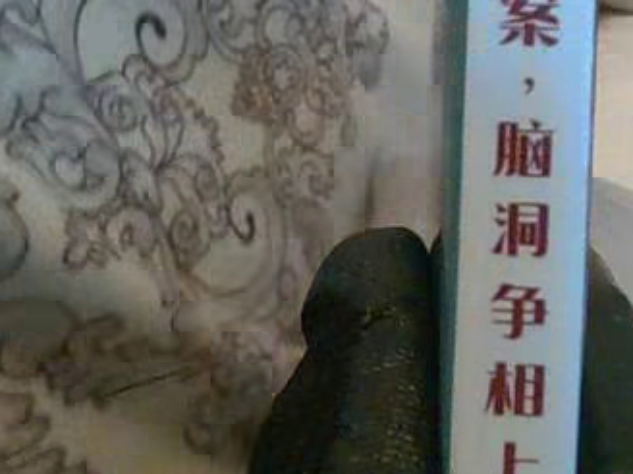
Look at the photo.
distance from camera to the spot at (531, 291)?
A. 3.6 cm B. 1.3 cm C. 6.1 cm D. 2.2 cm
C. 6.1 cm
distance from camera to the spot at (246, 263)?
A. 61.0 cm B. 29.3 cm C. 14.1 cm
B. 29.3 cm
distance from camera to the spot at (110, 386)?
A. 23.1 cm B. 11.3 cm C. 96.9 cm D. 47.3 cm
A. 23.1 cm
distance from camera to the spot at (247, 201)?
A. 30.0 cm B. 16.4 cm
A. 30.0 cm
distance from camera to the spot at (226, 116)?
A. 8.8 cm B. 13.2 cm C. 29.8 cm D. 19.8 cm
C. 29.8 cm
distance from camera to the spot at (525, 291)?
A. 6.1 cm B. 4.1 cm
A. 6.1 cm
